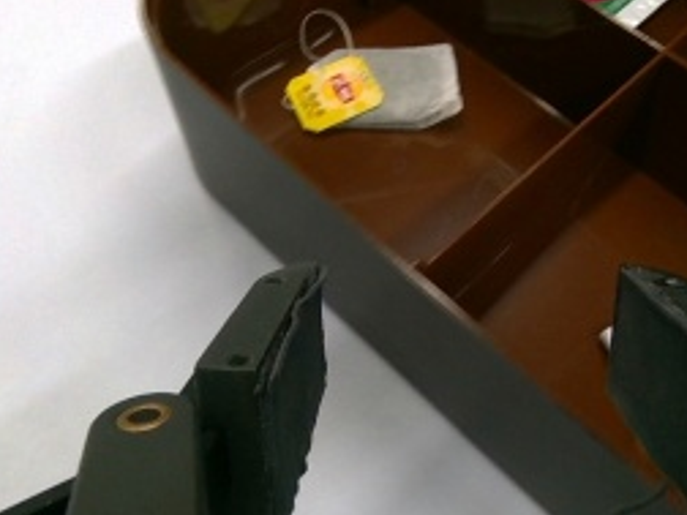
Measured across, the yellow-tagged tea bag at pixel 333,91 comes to 3.2 centimetres.
